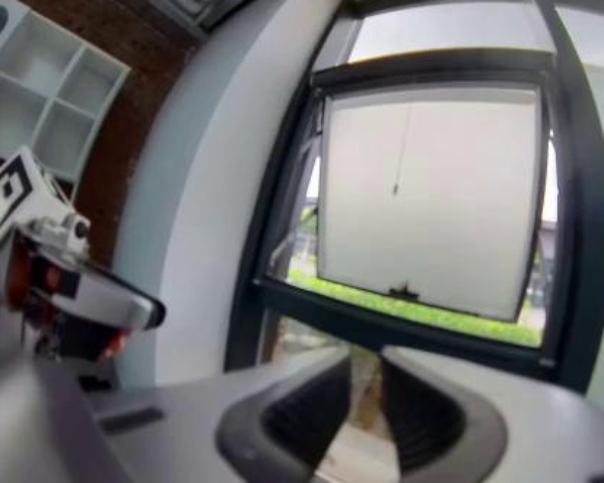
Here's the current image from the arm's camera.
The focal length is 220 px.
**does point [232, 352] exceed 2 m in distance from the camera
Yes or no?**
no

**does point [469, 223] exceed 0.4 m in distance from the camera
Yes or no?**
yes

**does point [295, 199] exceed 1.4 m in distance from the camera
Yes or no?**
no

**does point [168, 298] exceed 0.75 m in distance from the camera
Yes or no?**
no

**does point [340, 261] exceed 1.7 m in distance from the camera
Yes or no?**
no

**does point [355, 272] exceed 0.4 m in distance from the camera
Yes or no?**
yes

